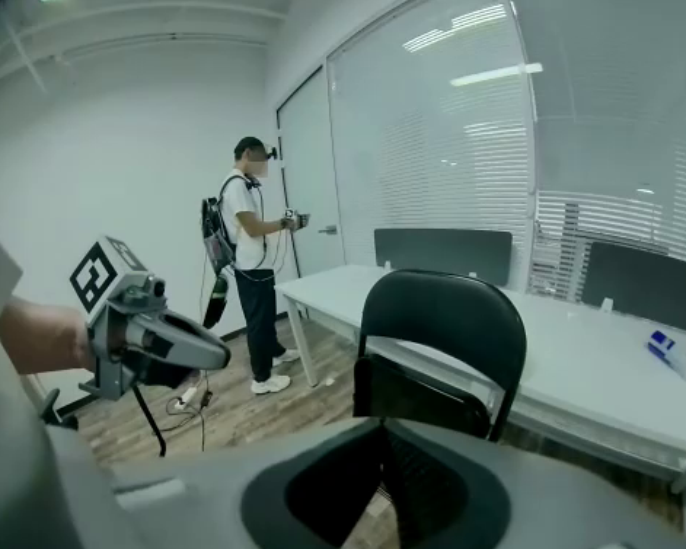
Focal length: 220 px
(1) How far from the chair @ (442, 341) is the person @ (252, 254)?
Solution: 49.2 in
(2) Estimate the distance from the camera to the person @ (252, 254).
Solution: 54.0 in
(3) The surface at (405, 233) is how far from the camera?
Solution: 45.2 in
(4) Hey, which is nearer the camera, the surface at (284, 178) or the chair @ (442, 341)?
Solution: The chair @ (442, 341)
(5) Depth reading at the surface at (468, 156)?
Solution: 32.4 in
